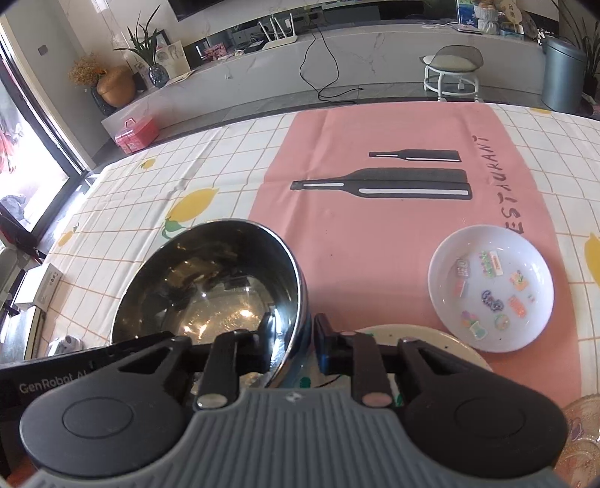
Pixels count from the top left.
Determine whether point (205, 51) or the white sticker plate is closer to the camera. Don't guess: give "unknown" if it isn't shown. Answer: white sticker plate
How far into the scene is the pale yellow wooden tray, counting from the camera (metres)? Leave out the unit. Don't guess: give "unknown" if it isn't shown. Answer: unknown
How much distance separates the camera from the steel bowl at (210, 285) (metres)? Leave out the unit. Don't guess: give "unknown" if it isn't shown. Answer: 0.174
